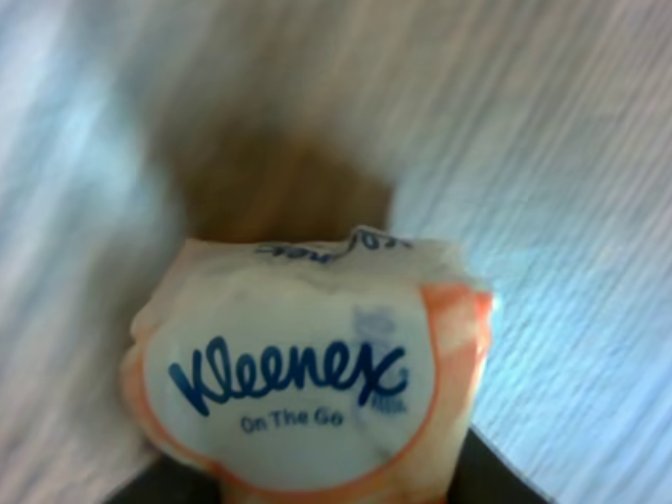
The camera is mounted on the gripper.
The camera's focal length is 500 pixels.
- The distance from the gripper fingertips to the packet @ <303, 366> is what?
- 3.5 cm
